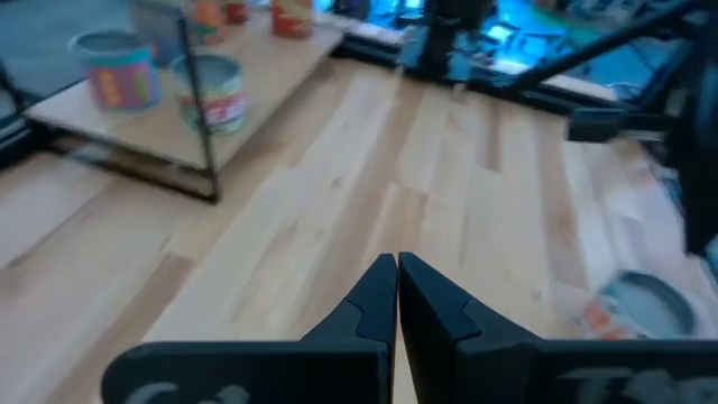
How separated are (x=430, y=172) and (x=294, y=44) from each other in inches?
11.74

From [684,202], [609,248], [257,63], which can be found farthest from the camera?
[257,63]

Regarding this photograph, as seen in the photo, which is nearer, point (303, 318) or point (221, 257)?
point (303, 318)

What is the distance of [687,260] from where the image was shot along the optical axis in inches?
16.13

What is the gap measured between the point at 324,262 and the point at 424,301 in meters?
0.266

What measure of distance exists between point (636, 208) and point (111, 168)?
625 mm

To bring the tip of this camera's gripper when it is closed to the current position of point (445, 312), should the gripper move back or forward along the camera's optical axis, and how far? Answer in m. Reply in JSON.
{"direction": "back", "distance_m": 0.041}

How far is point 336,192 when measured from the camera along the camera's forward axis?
402 millimetres

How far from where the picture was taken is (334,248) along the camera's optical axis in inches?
13.65

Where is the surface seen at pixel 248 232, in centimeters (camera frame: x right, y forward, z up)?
(-10.8, 34.4, -2.5)

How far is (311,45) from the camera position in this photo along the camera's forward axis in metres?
0.563

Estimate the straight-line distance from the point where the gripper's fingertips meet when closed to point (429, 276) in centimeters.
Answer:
2.4

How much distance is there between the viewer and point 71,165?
1.212 feet

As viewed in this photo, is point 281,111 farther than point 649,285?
Yes

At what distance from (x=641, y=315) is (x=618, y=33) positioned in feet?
1.485

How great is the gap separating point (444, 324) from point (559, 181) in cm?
49.1

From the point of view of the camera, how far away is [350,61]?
647 millimetres

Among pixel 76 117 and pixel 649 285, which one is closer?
pixel 649 285

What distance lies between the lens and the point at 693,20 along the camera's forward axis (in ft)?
1.646

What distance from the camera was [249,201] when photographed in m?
0.373

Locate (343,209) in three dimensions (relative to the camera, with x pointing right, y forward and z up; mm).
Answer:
(-20, 385, -3)

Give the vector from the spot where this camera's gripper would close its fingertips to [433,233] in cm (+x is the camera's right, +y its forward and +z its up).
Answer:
(6.4, 27.0, -1.0)

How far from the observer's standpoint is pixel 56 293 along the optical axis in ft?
0.903

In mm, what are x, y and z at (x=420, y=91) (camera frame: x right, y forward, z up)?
(96, 603, 190)

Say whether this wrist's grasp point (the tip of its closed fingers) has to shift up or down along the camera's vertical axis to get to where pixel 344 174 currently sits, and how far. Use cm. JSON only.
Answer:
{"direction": "up", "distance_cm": 5.6}

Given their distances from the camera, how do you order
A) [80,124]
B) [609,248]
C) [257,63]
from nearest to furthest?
[80,124]
[609,248]
[257,63]

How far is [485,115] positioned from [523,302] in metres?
0.343
